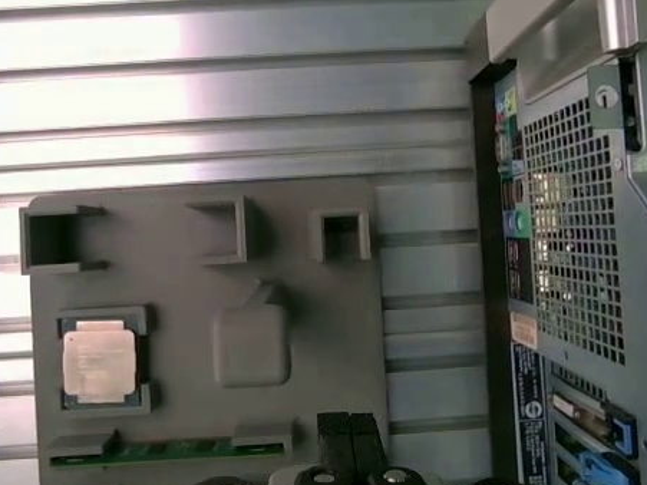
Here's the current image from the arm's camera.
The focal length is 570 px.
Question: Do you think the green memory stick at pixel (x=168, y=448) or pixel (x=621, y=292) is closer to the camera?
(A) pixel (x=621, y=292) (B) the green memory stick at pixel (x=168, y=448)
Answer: A

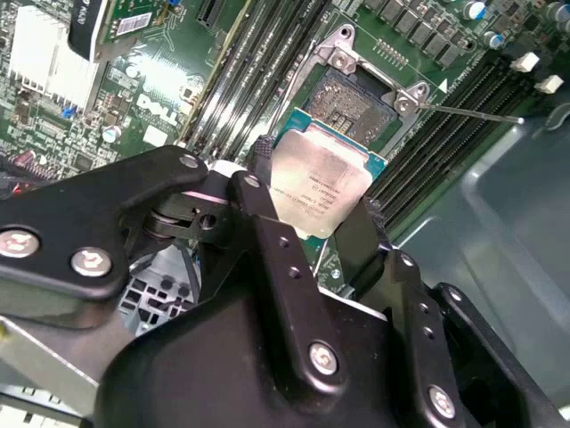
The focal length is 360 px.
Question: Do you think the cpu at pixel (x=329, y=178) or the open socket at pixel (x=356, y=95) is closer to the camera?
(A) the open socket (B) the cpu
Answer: B

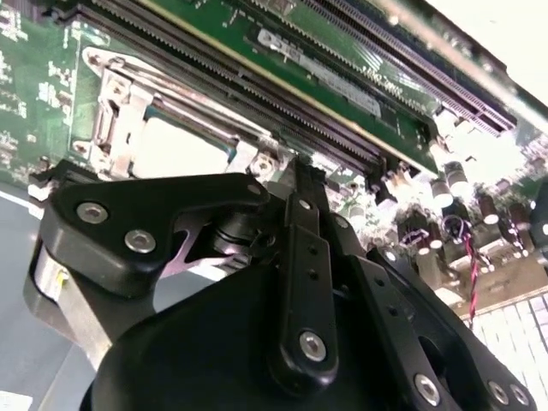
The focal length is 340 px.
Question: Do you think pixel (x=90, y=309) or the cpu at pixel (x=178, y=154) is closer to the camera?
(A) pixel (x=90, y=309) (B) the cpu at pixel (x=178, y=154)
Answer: A

